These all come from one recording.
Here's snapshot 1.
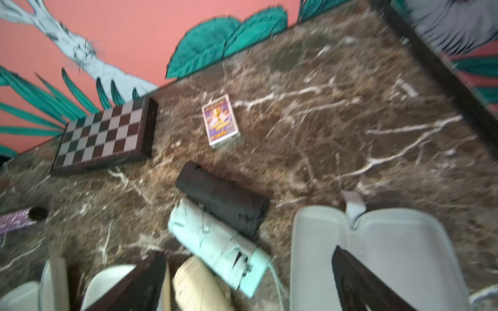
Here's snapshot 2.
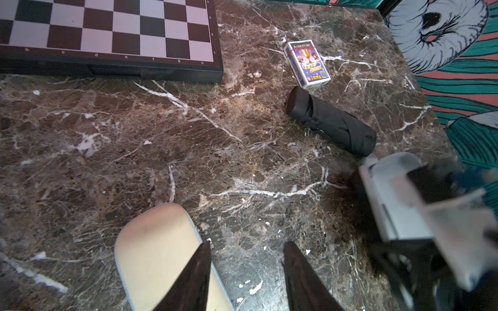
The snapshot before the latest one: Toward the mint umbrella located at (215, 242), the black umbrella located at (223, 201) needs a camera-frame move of 1 centimetre to the left, 5 centimetres down and 2 centimetres back.
